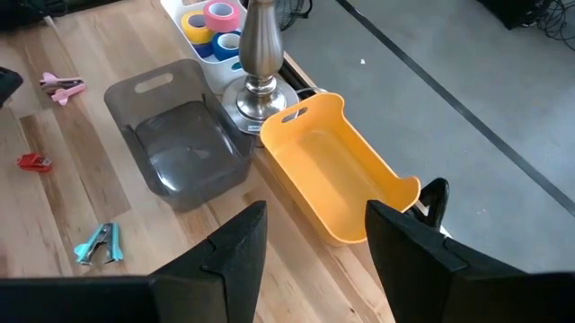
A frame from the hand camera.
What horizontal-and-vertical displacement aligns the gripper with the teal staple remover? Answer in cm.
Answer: Left 25.5 cm, then down 16.7 cm
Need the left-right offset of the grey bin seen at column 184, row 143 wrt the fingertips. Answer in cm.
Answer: Left 18.3 cm
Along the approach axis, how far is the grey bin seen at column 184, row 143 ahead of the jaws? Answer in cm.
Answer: 34.3 cm
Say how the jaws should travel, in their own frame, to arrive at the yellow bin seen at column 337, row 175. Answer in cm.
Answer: Right 5.7 cm, then down 12.4 cm, then forward 32.2 cm
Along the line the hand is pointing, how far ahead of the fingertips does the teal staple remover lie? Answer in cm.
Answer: 20.7 cm
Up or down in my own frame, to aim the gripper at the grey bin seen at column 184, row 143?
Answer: Down
